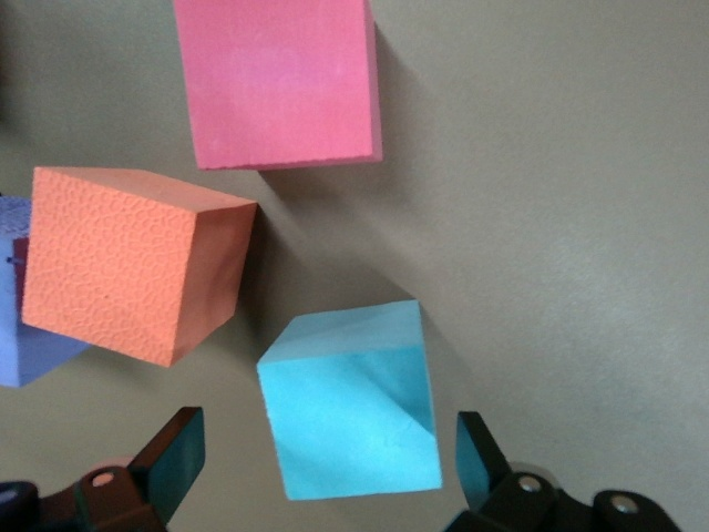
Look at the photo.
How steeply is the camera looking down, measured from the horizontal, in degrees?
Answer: 77°
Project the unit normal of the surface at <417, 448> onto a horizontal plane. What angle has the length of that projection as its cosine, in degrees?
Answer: 89°
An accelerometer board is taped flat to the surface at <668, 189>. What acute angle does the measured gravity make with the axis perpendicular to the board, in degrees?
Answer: 0°
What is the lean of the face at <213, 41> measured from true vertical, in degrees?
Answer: 87°
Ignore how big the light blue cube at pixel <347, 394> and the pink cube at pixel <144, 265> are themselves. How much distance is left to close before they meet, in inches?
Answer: 1.1 inches
